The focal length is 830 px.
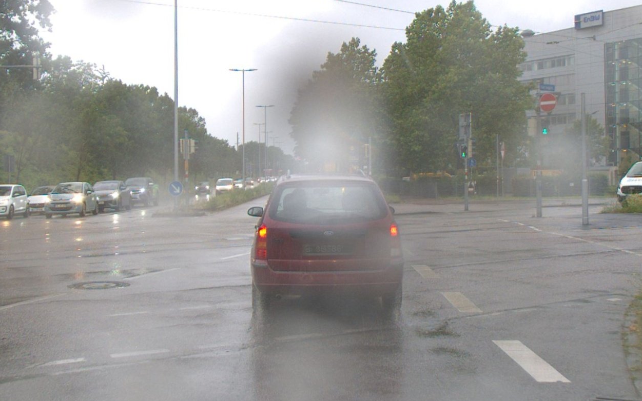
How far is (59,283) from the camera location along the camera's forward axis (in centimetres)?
1171

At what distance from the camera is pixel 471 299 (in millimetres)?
10038

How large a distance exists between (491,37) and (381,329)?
64.1 metres

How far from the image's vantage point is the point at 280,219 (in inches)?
325

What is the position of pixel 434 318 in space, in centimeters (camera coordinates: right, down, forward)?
(114, 112, 835)

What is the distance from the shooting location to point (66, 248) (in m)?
17.9

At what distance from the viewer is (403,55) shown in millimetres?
72658

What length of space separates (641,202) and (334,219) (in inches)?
962

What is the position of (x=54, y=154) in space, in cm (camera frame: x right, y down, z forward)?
(-1858, -306, 5722)

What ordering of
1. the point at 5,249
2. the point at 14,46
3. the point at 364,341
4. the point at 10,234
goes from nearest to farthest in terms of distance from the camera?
the point at 364,341, the point at 5,249, the point at 10,234, the point at 14,46

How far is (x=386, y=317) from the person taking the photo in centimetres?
877

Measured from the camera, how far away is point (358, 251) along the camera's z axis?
8168 millimetres

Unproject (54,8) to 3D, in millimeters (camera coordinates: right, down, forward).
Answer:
(-15591, -10707, 47727)

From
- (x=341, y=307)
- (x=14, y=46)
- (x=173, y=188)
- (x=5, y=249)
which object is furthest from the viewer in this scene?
(x=14, y=46)

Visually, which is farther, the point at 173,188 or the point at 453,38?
the point at 453,38

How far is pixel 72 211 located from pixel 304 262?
2973cm

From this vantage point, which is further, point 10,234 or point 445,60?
point 445,60

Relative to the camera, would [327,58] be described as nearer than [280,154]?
No

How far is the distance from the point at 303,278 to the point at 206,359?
121cm

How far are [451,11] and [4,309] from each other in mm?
66061

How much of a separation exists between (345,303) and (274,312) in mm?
698

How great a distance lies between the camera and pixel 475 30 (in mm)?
68776

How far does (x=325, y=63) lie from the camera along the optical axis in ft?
244
